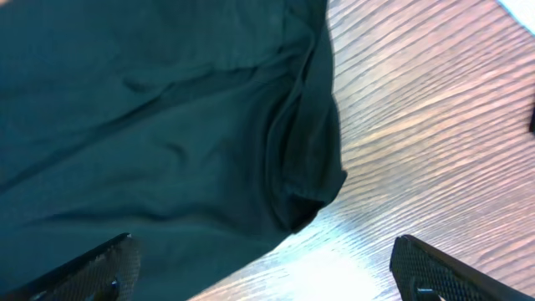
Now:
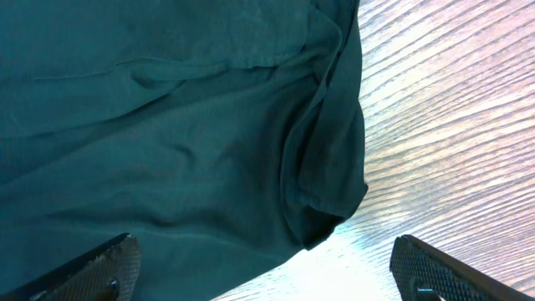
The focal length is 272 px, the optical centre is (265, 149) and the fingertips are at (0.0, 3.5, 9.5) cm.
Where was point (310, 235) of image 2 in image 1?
[295, 221]
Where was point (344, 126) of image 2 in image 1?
[321, 119]
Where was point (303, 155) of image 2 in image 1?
[286, 148]
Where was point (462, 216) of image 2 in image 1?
[434, 195]
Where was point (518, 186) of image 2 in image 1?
[481, 165]
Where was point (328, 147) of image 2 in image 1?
[308, 139]
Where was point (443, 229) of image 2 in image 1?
[418, 209]
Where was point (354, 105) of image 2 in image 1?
[329, 99]
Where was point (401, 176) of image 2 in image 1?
[377, 162]
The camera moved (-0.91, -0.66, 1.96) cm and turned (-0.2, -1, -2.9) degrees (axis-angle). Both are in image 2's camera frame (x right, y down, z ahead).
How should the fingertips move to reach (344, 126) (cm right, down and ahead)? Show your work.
In image 1: (321, 119)
Lens distortion: small
Without the rotation = (321, 119) rotated by (0.2, 1, 2.9) degrees = (327, 121)
Parallax in x = 327 - 344 = -17 px
Pixels from centre = 327 - 265 = 62 px
Depth = (focal length * move right - pixels from centre * move ahead) / parallax = (272 * (-0.91) - 62 * 1.96) / (-17) = (-247.52 - 121.52) / (-17) = -369.04 / (-17) = 21.7 cm
Right of the camera = (x - centre x) * depth / focal length = (344 - 265) * 21.7 / 272 = 6.3 cm
Down from the camera = (y - centre y) * depth / focal length = (126 - 149) * 21.7 / 272 = -1.8 cm
Offset = (right, down, depth) - fingertips = (6.3, -1.8, 21.7) - (0.0, 3.5, 9.5) = (6.3, -5.3, 12.2) cm
Between the fingers? no
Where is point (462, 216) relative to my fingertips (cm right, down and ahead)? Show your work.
In image 1: (434, 195)
Lens distortion: small
Without the rotation = (434, 195) rotated by (0.2, 1, 2.9) degrees = (438, 203)
Parallax in x = 438 - 462 = -24 px
Pixels from centre = 438 - 265 = 173 px
Depth = (focal length * move right - pixels from centre * move ahead) / parallax = (272 * (-0.91) - 173 * 1.96) / (-24) = (-247.52 - 339.08) / (-24) = -586.6 / (-24) = 24.4 cm
Right of the camera: about 17.9 cm
Down from the camera: about 6.1 cm
Offset = (right, down, depth) - fingertips = (17.9, 6.1, 24.4) - (0.0, 3.5, 9.5) = (17.9, 2.6, 14.9) cm
Between the fingers? no
